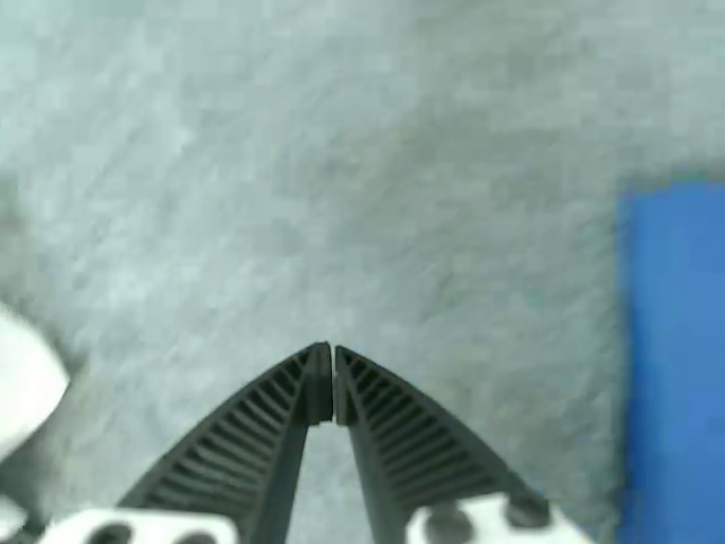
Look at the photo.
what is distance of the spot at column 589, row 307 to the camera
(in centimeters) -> 15.7 cm.
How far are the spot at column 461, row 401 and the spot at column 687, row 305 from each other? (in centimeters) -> 7.2 cm.
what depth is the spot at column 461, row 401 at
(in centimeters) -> 16.1 cm.
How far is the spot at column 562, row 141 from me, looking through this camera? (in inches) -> 5.9 in.
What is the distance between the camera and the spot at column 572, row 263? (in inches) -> 6.1 in.
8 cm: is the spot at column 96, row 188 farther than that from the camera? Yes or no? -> Yes.
